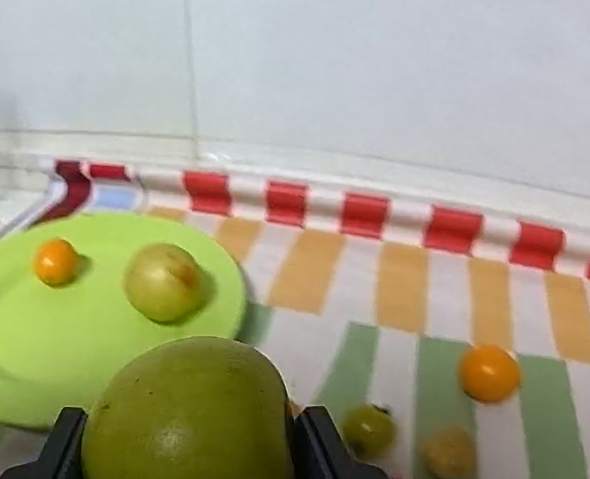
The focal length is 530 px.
### quick check: the spot at pixel x=130, y=441 or the spot at pixel x=326, y=114 closer to cam?
A: the spot at pixel x=130, y=441
B: the spot at pixel x=326, y=114
A

### quick check: the spot at pixel x=553, y=353 or the spot at pixel x=279, y=216 closer to cam?
A: the spot at pixel x=553, y=353
B: the spot at pixel x=279, y=216
A

### quick check: the spot at pixel x=14, y=15 or the spot at pixel x=236, y=424 closer to cam?
A: the spot at pixel x=14, y=15
B: the spot at pixel x=236, y=424
B

### Depth reading at the spot at pixel x=263, y=30?
A: 27.2 cm
B: 18.5 cm
C: 39.8 cm
C

### How far would I have to move to get from the spot at pixel x=326, y=114 to the spot at pixel x=130, y=441 in a straight line?
A: 36.8 cm
B: 56.9 cm
A

